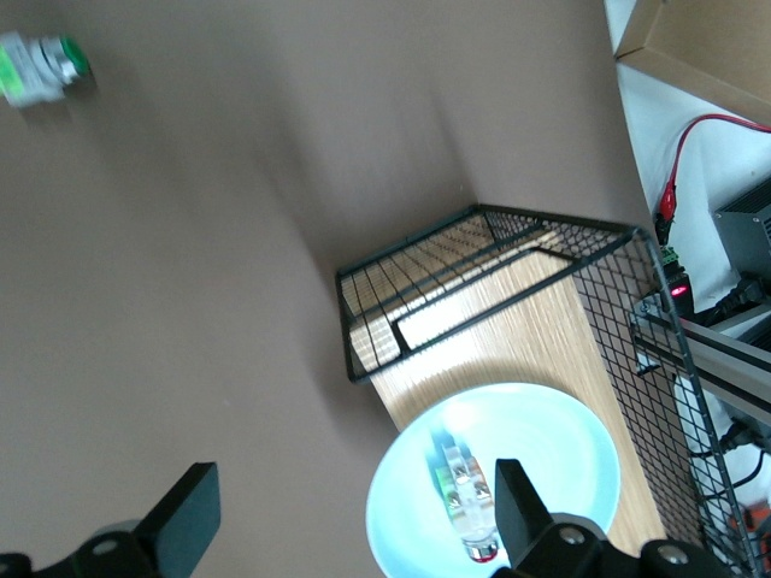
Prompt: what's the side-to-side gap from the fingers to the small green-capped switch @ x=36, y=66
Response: left: 0.262 meters

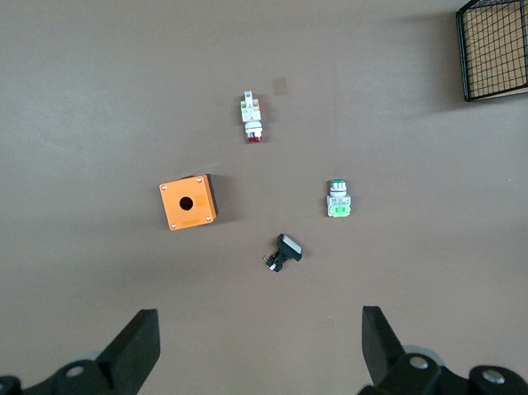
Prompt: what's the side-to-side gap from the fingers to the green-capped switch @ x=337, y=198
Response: right: 0.101 meters

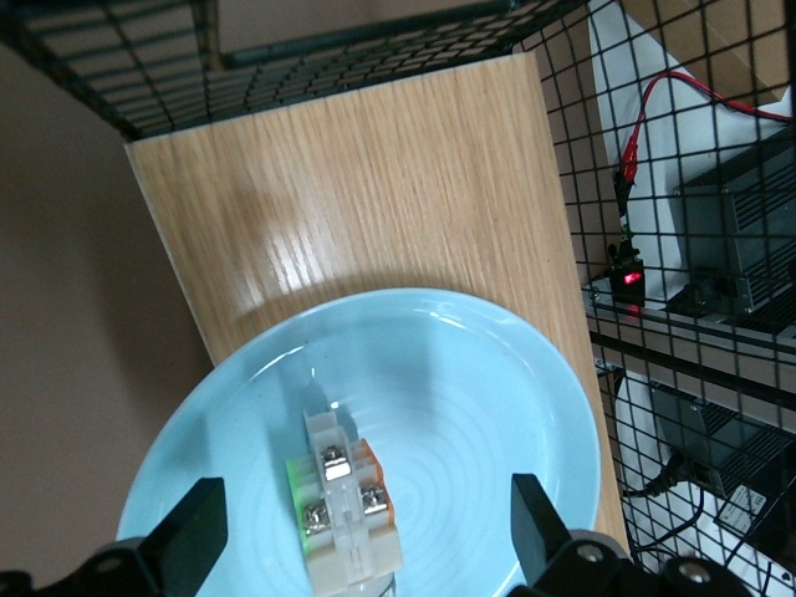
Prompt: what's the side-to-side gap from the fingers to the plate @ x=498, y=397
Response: right: 0.051 meters

